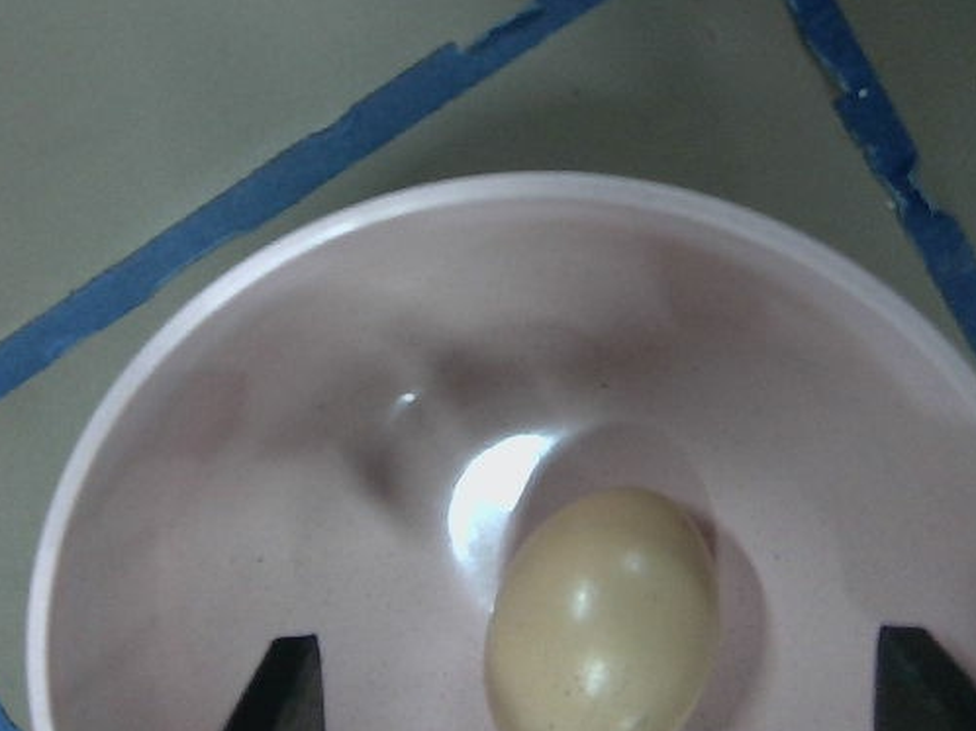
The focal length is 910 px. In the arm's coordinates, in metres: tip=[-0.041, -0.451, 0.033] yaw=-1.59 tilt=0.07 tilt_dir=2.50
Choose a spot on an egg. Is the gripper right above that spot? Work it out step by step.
Egg: pixel (600, 630)
Spot straight below the gripper: (590, 655)
Gap right in the image ≈ 0.002 m
Gap up in the image ≈ 0.005 m
Image right, in the arm's axes = (cos(yaw), sin(yaw)) = (cos(-1.59), sin(-1.59)) = (-0.019, -1.000)
Image up, in the arm's axes = (-sin(yaw), cos(yaw)) = (1.000, -0.019)
Move = gap right * image right + gap up * image up = 0.002 * (-0.019, -1.000) + 0.005 * (1.000, -0.019) = (0.005, -0.002) m
Target = tip + move = (-0.041, -0.451) + (0.005, -0.002) = (-0.036, -0.453) m
Length of the move = sqrt(0.005^2 + (-0.002)^2) = 0.005 m
Lined up (within 0.02 m)? 0.005 < 0.02, so yes
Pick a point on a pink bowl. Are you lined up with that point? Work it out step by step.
Pink bowl: pixel (281, 443)
Spot straight below the gripper: (590, 655)
Gap right in the image ≈ -0.058 m
Gap up in the image ≈ 0.034 m
Image right, in the arm's axes = (cos(yaw), sin(yaw)) = (cos(-1.59), sin(-1.59)) = (-0.019, -1.000)
Image up, in the arm's axes = (-sin(yaw), cos(yaw)) = (1.000, -0.019)
Move = gap right * image right + gap up * image up = -0.058 * (-0.019, -1.000) + 0.034 * (1.000, -0.019) = (0.035, 0.057) m
Target = tip + move = (-0.041, -0.451) + (0.035, 0.057) = (-0.006, -0.394) m
Length of the move = sqrt(0.035^2 + 0.057^2) = 0.067 m
Lined up (within 0.02 m)? 0.067 >= 0.02, so no
